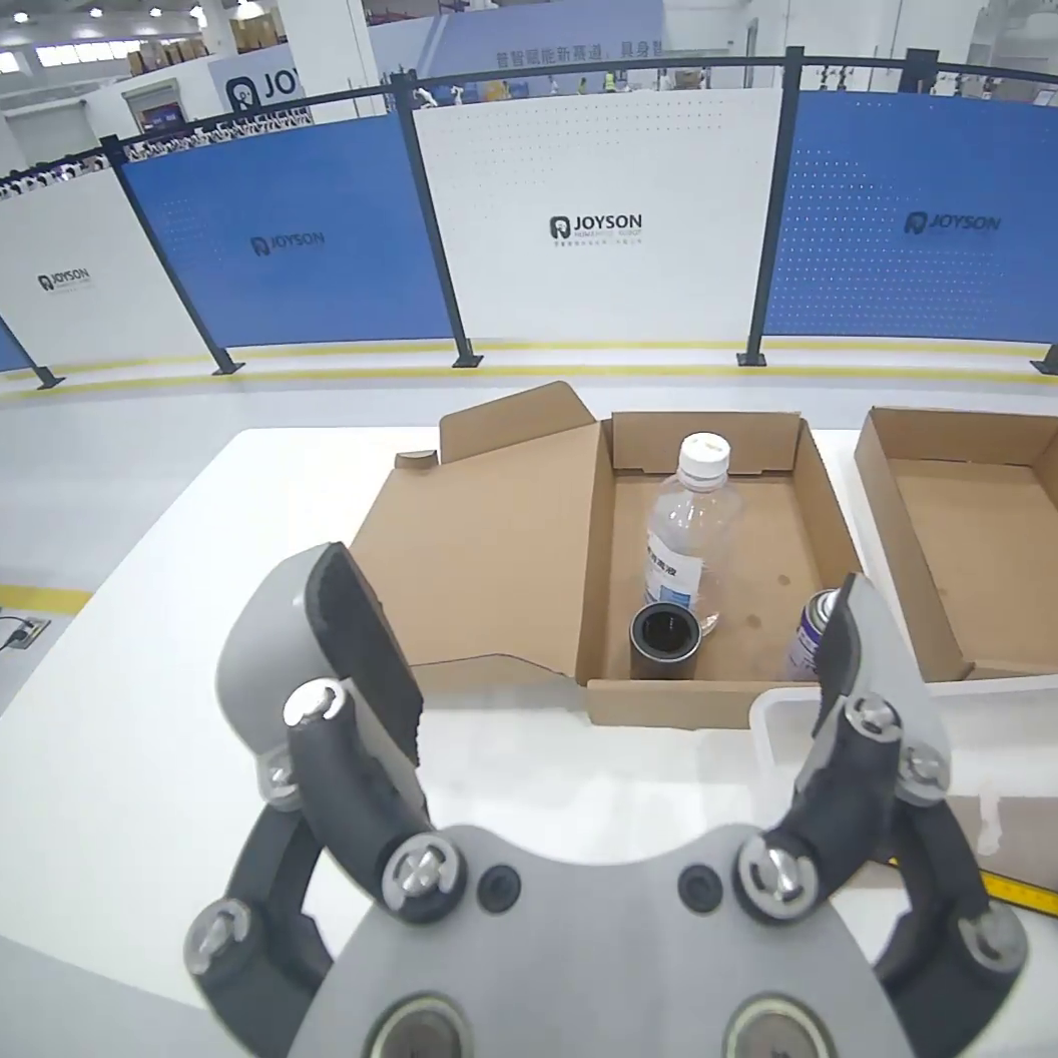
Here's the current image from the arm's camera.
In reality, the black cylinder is 4.9cm wide.
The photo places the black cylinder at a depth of 35.2cm.
